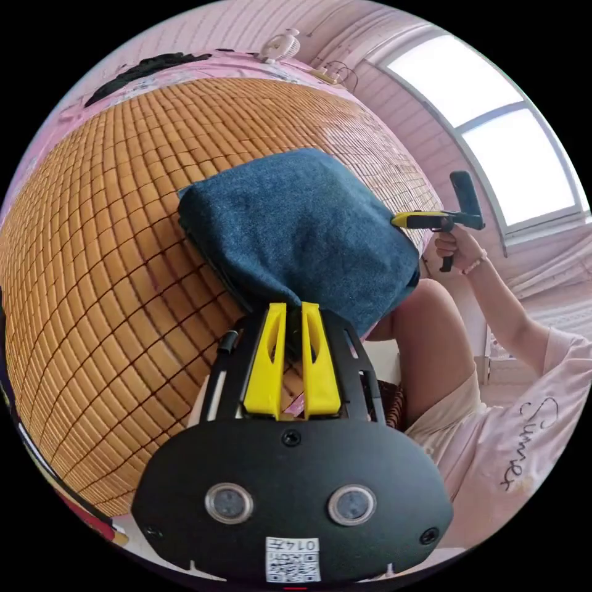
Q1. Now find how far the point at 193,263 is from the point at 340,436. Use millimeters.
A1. 224 millimeters

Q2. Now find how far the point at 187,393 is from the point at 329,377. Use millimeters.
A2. 180 millimeters

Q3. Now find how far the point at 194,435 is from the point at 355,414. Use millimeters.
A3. 59 millimeters

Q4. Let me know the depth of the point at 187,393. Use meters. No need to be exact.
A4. 0.16 meters

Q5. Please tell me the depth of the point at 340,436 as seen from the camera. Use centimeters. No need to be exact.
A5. 5 centimeters

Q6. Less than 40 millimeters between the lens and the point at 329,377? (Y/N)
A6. N

